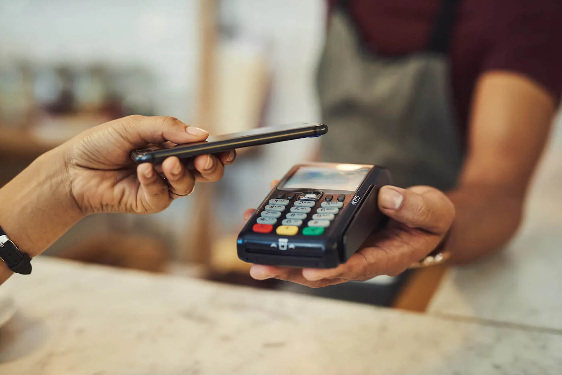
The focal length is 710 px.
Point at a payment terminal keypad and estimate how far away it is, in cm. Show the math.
Pixel: (299, 213)
Edges: (256, 221), (343, 206)
Size in the image = sqrt((343 - 256)^2 + (221 - 206)^2) = 88 px
True size ≈ 6.2 cm
Depth = focal length * true size / size in the image = 710 * 6.2 / 88 = 50.0 cm
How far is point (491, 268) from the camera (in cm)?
77.2
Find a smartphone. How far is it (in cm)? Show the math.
Pixel: (230, 141)
Edges: (133, 158), (326, 126)
Size in the image = sqrt((326 - 133)^2 + (158 - 126)^2) = 196 px
True size ≈ 13.8 cm
Depth = focal length * true size / size in the image = 710 * 13.8 / 196 = 50.0 cm
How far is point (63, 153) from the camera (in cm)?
55.1
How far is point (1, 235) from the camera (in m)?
0.540
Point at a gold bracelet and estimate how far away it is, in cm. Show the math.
Pixel: (435, 255)
Edges: (410, 268), (450, 232)
Size in the image = sqrt((450 - 410)^2 + (268 - 232)^2) = 54 px
True size ≈ 4.6 cm
Depth = focal length * true size / size in the image = 710 * 4.6 / 54 = 60.5 cm
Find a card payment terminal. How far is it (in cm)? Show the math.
Pixel: (314, 216)
Edges: (238, 255), (390, 178)
Size in the image = sqrt((390 - 238)^2 + (255 - 178)^2) = 170 px
True size ≈ 11.9 cm
Depth = focal length * true size / size in the image = 710 * 11.9 / 170 = 49.7 cm
